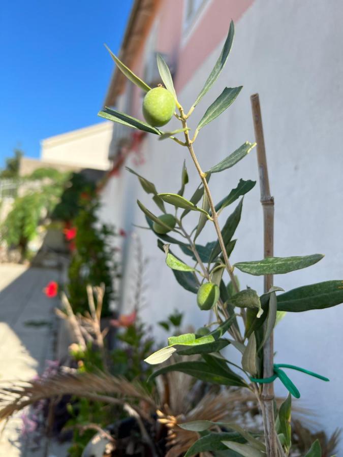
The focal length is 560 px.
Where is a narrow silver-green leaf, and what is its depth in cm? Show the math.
Pixel: (203, 372)
Edge pixels: (157, 369), (242, 380)
Apparent span = √((242 - 157)² + (380 - 369)²) = 86 px
Actual span ≈ 5.9 cm
Distance = focal length · actual span / apparent span = 560 · 5.9 / 86 = 38.4 cm
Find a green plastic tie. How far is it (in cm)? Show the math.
Pixel: (285, 378)
Edge pixels: (250, 377), (329, 380)
Apparent span = √((329 - 250)² + (380 - 377)²) = 79 px
Actual span ≈ 4.8 cm
Distance = focal length · actual span / apparent span = 560 · 4.8 / 79 = 34.0 cm
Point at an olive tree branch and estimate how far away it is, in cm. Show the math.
Pixel: (211, 201)
Edge pixels: (180, 107), (237, 291)
Apparent span = √((237 - 180)² + (291 - 107)²) = 193 px
Actual span ≈ 11.6 cm
Distance = focal length · actual span / apparent span = 560 · 11.6 / 193 = 33.7 cm
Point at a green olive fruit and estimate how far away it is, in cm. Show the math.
Pixel: (158, 106)
Edge pixels: (155, 126), (161, 87)
Apparent span = √((161 - 155)² + (126 - 87)²) = 39 px
Actual span ≈ 2.1 cm
Distance = focal length · actual span / apparent span = 560 · 2.1 / 39 = 30.2 cm
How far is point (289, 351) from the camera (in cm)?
50.6
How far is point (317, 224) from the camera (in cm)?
47.5
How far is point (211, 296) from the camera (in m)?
0.325
